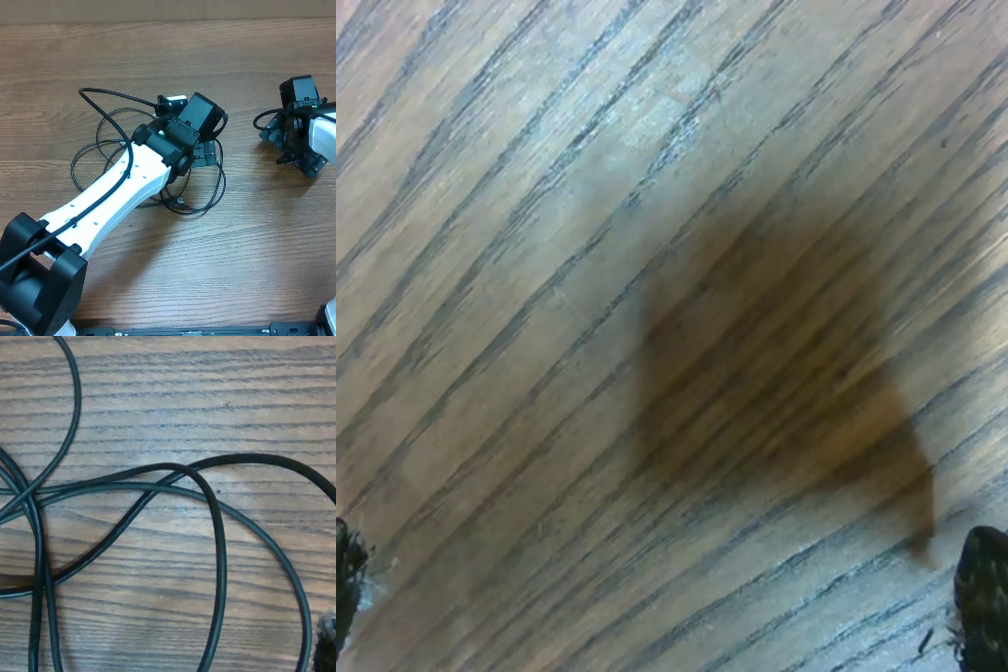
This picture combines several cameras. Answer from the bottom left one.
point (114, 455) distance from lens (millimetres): 203
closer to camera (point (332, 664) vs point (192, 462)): point (332, 664)
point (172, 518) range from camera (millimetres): 207
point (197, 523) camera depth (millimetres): 209
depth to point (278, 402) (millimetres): 217
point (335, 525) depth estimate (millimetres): 222
